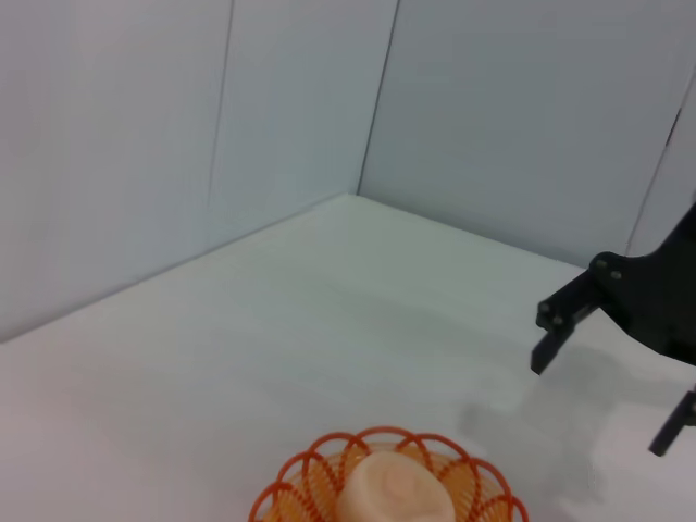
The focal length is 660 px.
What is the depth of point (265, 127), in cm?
72.0
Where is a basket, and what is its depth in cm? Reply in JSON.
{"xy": [293, 488], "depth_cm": 35.0}
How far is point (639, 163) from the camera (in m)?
0.857
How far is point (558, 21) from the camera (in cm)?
85.2
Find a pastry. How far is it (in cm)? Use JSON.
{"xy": [393, 493], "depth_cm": 34.3}
